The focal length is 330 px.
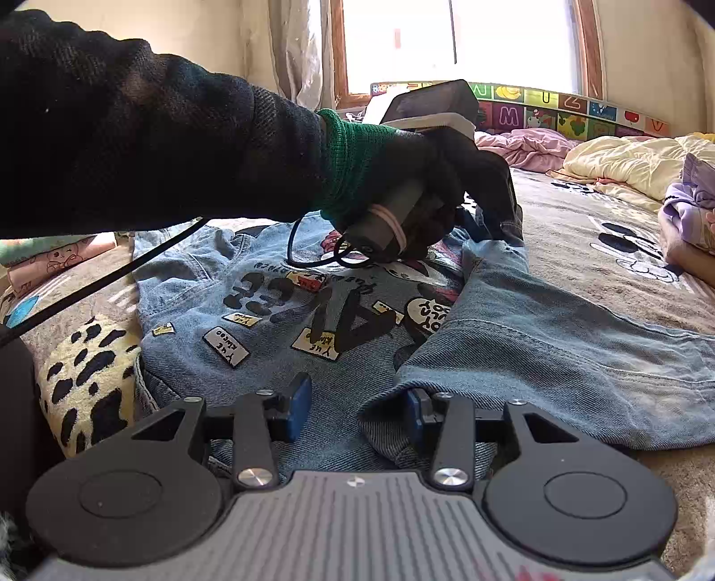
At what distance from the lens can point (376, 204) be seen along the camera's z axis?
0.223 m

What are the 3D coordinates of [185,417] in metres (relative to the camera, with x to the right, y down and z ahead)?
(-0.044, 0.030, 0.075)

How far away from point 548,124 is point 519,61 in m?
0.403

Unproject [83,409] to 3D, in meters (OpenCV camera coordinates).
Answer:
(-0.177, 0.071, 0.156)

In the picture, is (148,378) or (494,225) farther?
(494,225)

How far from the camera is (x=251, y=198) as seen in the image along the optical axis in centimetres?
17.4

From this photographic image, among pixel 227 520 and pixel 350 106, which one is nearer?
pixel 227 520

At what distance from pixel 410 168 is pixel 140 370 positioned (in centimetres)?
21.7

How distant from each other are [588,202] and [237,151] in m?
0.785

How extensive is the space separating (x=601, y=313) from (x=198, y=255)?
14.23 inches

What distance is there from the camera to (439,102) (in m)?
0.243

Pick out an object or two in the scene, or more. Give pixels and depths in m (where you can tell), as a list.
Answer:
- black cable (111,277)
- blue denim jacket (267,357): 0.189 m

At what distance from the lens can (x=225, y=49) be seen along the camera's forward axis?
1665 mm

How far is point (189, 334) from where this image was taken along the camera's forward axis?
0.634ft

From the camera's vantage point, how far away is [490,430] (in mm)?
83

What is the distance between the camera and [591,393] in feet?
0.438

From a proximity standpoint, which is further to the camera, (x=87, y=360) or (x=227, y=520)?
(x=87, y=360)

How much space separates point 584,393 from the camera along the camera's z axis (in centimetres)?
13.4
